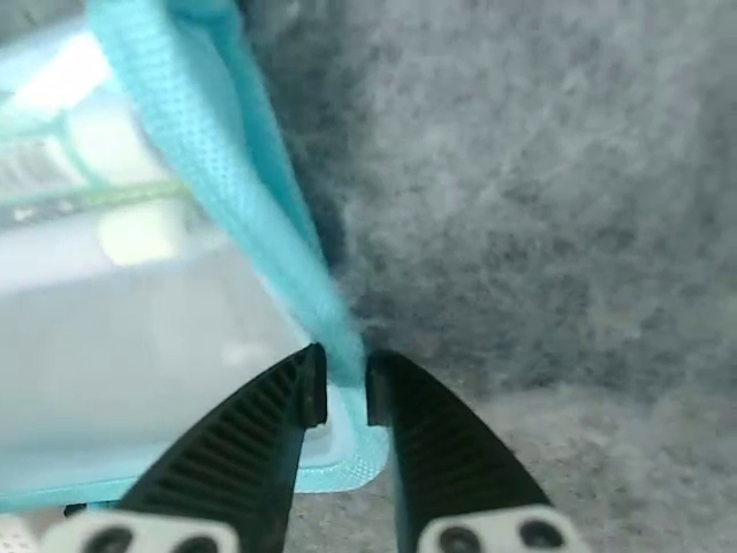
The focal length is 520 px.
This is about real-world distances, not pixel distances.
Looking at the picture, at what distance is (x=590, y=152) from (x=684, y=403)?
62mm

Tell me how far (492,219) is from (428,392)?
0.037 m

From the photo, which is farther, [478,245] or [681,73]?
[478,245]

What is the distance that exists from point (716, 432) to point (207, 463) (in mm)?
105

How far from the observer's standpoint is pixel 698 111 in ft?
0.254

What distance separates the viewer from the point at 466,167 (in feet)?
0.295

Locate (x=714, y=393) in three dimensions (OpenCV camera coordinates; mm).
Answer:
(69, 24, 107)

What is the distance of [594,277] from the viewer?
0.097 meters

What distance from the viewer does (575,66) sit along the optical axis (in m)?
0.077

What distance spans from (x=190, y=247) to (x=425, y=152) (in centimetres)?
5.2

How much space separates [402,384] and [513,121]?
5.7cm

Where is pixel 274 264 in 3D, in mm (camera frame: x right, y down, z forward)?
(-20, -2, 98)

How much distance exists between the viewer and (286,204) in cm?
9.5

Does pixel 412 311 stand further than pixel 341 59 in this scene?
Yes

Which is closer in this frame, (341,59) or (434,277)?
(341,59)

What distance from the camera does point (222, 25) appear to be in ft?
0.262

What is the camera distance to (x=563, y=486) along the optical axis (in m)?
0.135

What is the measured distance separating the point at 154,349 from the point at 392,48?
3.74 inches

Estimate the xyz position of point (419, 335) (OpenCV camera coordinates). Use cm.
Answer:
(0.9, 1.3, 11.5)

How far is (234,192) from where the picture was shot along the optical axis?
0.089 m

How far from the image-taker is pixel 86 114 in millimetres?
90
